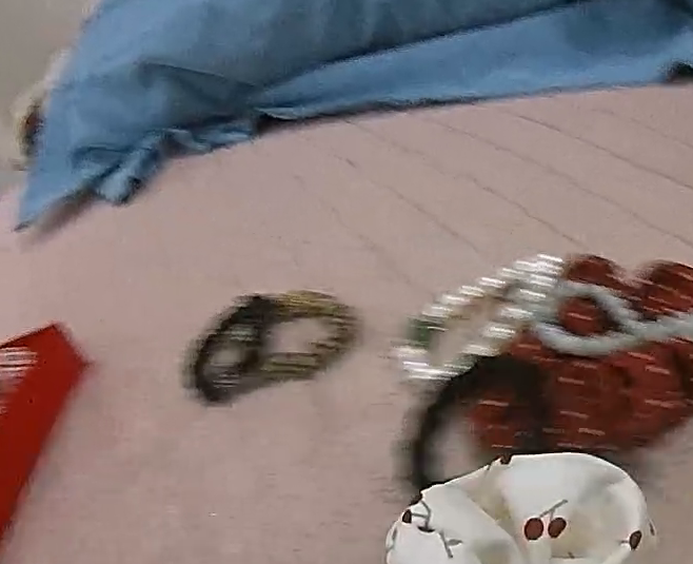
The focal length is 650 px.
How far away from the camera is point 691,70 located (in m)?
0.405

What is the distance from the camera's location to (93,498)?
0.269m

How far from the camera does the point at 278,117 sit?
1.910 feet

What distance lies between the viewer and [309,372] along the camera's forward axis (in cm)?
27.5

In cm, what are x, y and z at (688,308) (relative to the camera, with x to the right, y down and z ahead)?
(11.3, 0.4, 19.6)

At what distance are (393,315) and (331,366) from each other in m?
0.036

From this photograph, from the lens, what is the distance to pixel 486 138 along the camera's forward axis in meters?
0.399

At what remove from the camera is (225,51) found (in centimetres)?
57.9

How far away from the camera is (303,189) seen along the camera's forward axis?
44.0cm

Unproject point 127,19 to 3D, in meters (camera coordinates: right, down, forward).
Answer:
(-0.268, -0.329, 0.710)

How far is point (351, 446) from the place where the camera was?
0.753 ft

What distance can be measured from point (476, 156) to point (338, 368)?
17.9cm

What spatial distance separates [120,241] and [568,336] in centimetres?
41.7

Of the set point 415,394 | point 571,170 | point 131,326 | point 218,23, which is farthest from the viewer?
point 218,23

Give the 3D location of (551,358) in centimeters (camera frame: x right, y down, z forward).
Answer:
(6.4, 2.3, 19.6)

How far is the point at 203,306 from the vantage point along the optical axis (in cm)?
36.2

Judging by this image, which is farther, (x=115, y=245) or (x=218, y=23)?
(x=218, y=23)

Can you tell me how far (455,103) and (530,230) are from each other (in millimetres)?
205

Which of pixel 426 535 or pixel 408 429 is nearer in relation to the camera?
pixel 426 535

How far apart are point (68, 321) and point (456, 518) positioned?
0.405 m

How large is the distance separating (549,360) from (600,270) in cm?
5.1

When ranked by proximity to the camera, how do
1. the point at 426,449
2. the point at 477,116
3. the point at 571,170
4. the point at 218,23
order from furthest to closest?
the point at 218,23
the point at 477,116
the point at 571,170
the point at 426,449

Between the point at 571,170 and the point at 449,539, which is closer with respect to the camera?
the point at 449,539
